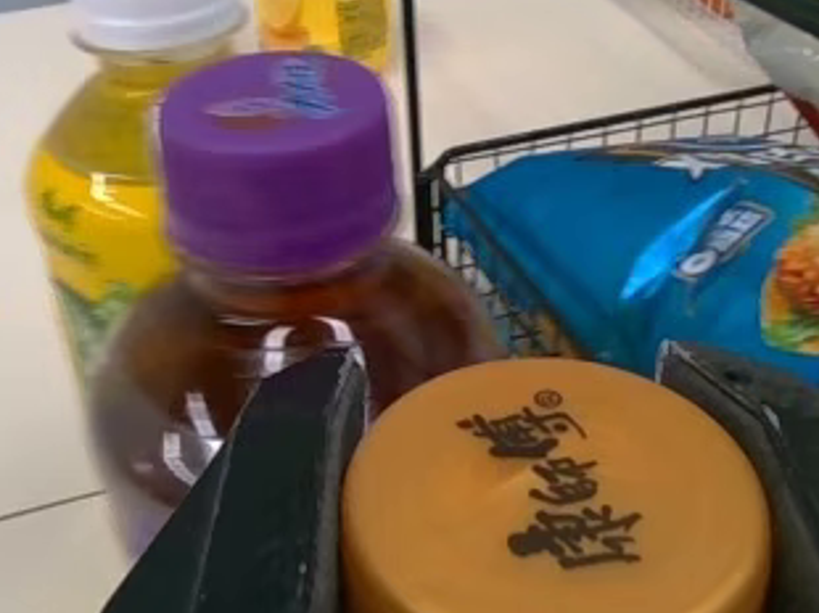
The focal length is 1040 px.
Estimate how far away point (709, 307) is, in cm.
21.3
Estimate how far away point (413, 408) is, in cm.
8.1
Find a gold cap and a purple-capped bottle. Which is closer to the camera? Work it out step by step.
Gold cap: at (556, 527), depth ≈ 6.8 cm
Purple-capped bottle: at (273, 138), depth ≈ 11.9 cm
Depths: 6.8 < 11.9
Closer: gold cap
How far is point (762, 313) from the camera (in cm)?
20.3
